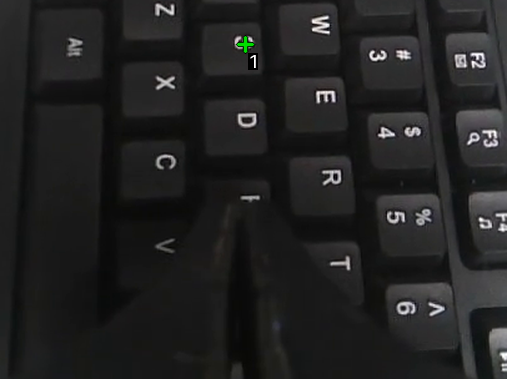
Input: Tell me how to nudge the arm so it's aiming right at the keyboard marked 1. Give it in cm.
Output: 0 cm to the right; 4 cm up
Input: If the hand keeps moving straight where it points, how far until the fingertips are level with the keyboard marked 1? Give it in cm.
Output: 4 cm
